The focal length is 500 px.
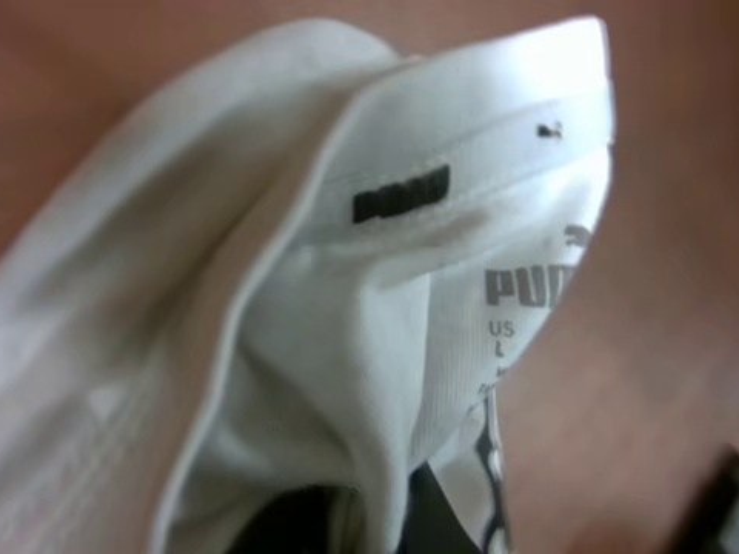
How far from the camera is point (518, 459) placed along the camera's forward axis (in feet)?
0.855

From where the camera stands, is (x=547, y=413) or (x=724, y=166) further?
(x=724, y=166)

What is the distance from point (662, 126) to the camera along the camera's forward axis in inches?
13.44

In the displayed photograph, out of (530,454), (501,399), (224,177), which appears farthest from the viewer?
(530,454)

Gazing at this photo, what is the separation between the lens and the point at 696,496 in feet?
1.422

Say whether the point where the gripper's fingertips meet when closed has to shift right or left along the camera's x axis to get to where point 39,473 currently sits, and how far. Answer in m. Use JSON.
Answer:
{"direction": "left", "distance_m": 0.077}

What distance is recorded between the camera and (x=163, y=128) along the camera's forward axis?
13.4 centimetres

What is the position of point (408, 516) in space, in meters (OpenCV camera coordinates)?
(0.005, 0.030, 0.063)

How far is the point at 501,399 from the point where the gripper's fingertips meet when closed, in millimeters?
168

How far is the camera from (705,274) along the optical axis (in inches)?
16.09

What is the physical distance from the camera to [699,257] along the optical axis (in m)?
0.399

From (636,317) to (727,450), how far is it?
255 millimetres

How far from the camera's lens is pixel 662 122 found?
0.341 m

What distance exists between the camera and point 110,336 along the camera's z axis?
0.129m

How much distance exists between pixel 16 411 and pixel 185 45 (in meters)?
0.107

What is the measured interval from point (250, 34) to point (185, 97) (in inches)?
1.30

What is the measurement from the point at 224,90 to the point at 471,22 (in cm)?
12.6

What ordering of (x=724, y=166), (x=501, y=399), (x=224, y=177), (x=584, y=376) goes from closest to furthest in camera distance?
1. (x=224, y=177)
2. (x=501, y=399)
3. (x=584, y=376)
4. (x=724, y=166)

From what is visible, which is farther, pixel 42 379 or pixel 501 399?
pixel 501 399

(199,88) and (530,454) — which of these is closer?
(199,88)

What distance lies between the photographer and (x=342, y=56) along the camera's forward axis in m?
0.171

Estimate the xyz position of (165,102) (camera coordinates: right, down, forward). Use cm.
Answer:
(-5.6, -4.8, 13.6)

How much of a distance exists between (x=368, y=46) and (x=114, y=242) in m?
0.112

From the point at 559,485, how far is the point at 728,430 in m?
0.300

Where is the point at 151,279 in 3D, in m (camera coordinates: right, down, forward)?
(-0.058, 0.001, 0.133)

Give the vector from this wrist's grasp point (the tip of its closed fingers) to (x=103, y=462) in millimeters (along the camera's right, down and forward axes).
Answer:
(-62, 11, 25)

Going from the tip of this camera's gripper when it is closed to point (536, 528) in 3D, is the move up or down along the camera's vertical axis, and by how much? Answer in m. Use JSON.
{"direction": "down", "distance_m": 0.105}
